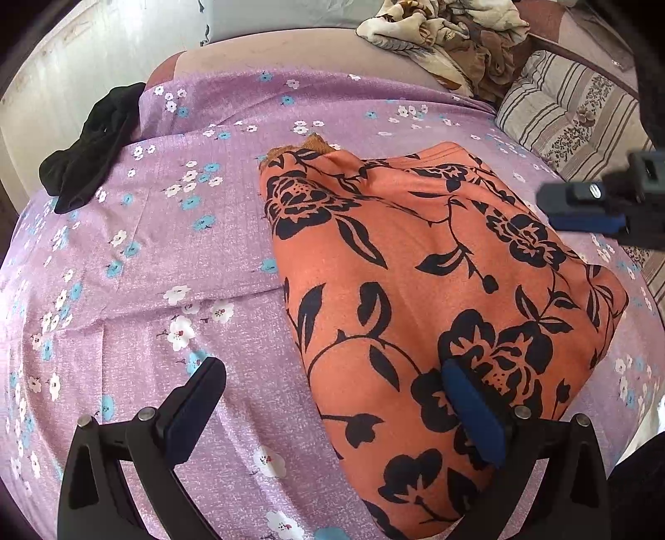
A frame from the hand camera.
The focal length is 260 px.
sensor-to-surface at (536, 375) distance = 83 mm
the surface at (222, 262) / the surface at (378, 475) distance = 181 mm
the purple flowered sheet seen at (166, 249) z-depth = 199 mm
